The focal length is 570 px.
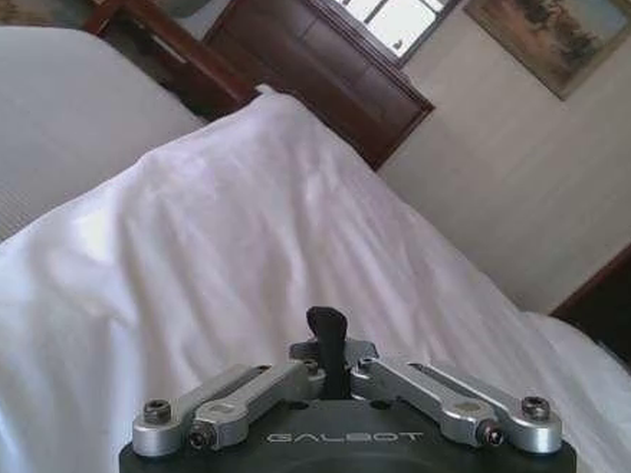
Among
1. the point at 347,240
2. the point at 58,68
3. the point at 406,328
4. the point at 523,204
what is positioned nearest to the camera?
the point at 406,328

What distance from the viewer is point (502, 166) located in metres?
3.488

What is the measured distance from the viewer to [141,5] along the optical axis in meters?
1.449

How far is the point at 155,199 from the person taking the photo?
560 mm

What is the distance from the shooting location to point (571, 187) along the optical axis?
3.506 meters

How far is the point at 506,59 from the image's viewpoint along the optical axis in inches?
129.62

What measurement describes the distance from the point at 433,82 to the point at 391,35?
0.374 m

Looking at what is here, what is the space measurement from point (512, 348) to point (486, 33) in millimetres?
2644

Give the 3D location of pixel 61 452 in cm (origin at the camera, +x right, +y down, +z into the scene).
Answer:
(-11.5, 9.7, 25.3)

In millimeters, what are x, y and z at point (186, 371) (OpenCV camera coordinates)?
(-83, 87, 366)

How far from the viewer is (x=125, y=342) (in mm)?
335

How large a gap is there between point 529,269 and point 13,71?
337.7 cm

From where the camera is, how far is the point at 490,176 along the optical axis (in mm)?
3511

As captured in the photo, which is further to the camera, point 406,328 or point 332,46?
point 332,46

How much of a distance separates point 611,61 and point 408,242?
278.4 centimetres

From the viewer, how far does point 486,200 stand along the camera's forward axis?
11.686ft

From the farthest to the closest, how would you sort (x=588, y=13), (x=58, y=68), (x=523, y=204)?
(x=523, y=204) → (x=588, y=13) → (x=58, y=68)

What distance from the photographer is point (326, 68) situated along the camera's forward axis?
2920 mm

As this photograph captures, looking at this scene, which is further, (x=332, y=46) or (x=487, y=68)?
(x=487, y=68)

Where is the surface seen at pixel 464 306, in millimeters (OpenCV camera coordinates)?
(275, 129, 1056)

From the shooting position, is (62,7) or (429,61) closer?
(62,7)

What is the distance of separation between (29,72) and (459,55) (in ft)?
9.193

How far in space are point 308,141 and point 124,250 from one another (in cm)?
86.3
